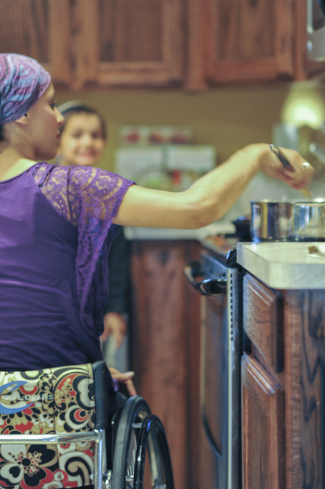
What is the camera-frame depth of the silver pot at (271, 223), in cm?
233.5
